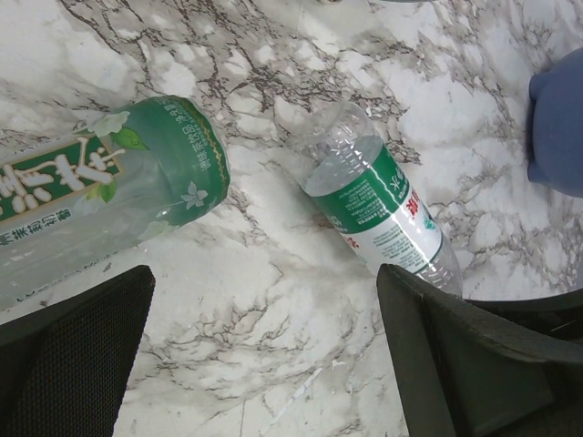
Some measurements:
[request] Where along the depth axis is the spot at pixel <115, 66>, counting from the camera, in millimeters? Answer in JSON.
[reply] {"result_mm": 214}
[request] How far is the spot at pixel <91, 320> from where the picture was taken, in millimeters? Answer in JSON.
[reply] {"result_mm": 98}
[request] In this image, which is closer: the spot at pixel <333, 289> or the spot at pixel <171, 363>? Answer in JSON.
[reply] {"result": "spot at pixel <171, 363>"}
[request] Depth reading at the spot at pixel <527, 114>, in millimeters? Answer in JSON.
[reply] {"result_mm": 538}
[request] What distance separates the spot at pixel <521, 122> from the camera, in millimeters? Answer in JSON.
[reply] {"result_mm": 528}
